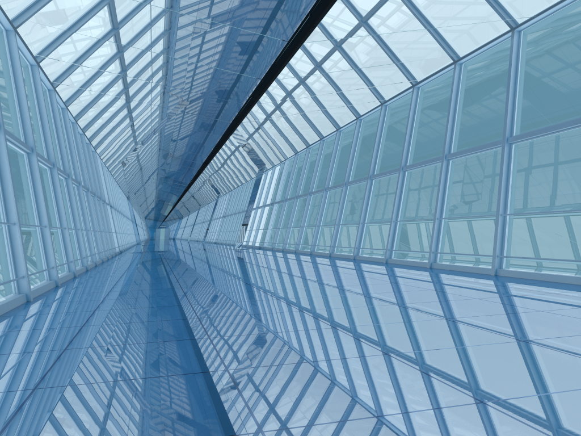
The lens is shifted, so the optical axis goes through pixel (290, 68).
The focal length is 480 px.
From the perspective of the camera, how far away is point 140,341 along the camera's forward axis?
11.8 ft

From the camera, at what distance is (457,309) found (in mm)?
4618

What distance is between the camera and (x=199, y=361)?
2963 millimetres

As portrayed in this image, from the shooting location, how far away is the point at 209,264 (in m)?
12.7

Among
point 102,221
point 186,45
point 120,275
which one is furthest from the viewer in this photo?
point 102,221

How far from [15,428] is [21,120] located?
7496mm

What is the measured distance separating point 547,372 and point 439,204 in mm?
7857

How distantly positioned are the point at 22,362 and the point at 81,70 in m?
8.38

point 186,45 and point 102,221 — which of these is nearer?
point 186,45

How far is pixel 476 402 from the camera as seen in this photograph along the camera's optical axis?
84.9 inches

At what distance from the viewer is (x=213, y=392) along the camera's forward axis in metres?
2.38

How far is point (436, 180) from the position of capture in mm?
38589

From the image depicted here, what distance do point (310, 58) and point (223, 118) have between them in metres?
4.88

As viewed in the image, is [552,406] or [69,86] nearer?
[552,406]

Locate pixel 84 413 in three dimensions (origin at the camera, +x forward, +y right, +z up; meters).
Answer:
(2.15, -0.92, -1.54)

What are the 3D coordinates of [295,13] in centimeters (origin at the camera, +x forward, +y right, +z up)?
(659, 7, 75)

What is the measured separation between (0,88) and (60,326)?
82.1ft

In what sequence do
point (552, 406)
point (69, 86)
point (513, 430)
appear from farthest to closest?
point (69, 86)
point (552, 406)
point (513, 430)

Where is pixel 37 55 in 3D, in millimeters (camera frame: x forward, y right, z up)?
(10273, -5418, 263)

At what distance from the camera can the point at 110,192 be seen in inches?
931

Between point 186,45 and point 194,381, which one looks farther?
point 186,45

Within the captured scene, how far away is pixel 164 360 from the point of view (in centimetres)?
302

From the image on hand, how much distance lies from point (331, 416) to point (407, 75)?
10069mm
